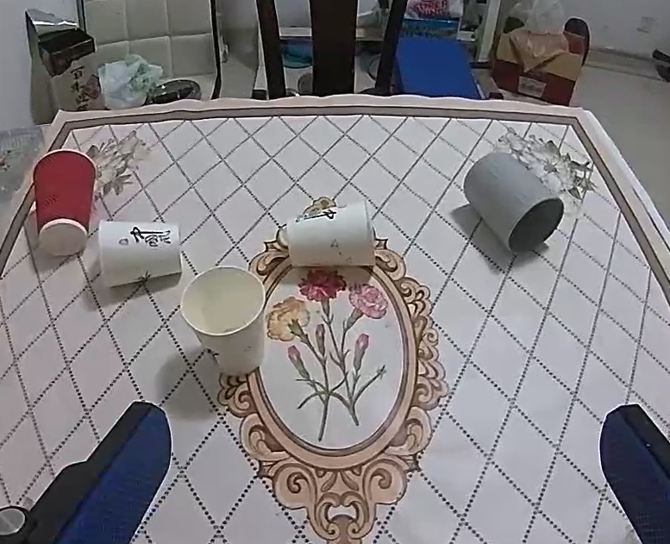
Prompt: Is the distance from the camera to the spot at 566,455 smaller than the distance from the camera to the spot at 403,238? (Y/N)
Response: Y.

Prompt: Is the distance from the camera to the spot at 303,505 smaller than the distance from the camera to the spot at 398,66? (Y/N)
Response: Y.

Prompt: Is the distance from the camera to the spot at 53,216 smaller than the distance from the camera to the spot at 549,131? (Y/N)
Response: Y.

Prompt: distance from the spot at 405,59 to the spot at 303,505, in millimeters? Use a full sentence.
Response: Going straight from the spot at 405,59 to the spot at 303,505 covers 1781 mm.

Prompt: What's the z-distance of the spot at 405,59 from the camera, in millimeters? Use a full sentence.
Response: The camera sees the spot at 405,59 at a depth of 1870 mm.

Prompt: How far is it from the spot at 53,216 over to the spot at 403,238, in millimeters? Use a full sentence.
Response: Measured point to point, the spot at 53,216 and the spot at 403,238 are 412 mm apart.

